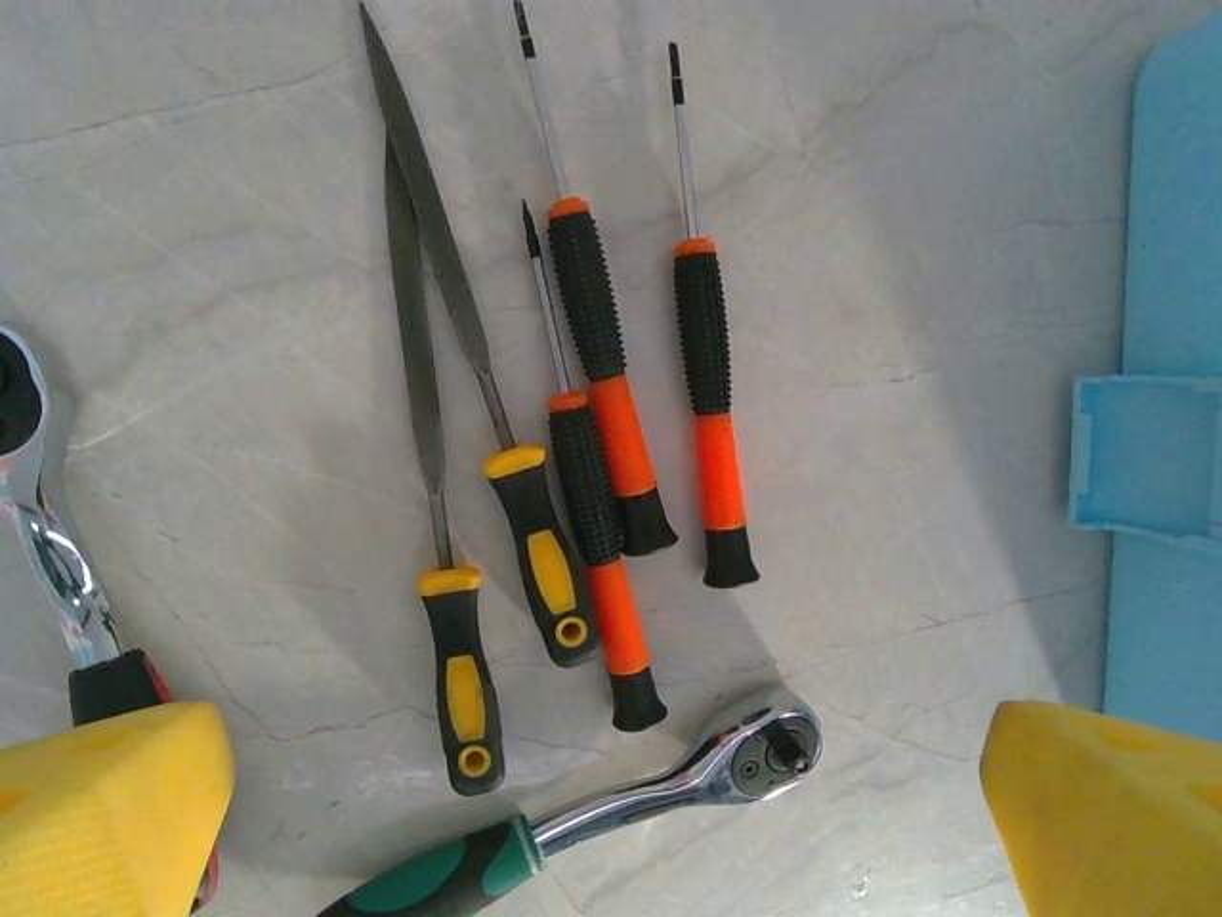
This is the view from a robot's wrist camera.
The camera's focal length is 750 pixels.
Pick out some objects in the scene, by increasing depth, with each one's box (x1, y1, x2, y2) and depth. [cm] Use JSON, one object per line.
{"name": "orange black screwdriver", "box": [514, 0, 678, 556], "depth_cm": 19.1}
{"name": "yellow black handled file", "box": [418, 565, 504, 795], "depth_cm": 19.3}
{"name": "yellow black handled file", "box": [485, 445, 598, 667], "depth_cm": 19.6}
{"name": "orange black screwdriver", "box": [521, 201, 666, 732], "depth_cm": 19.7}
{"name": "orange black screwdriver", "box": [668, 42, 760, 588], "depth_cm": 19.8}
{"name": "green handled ratchet wrench", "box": [319, 688, 823, 917], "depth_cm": 21.3}

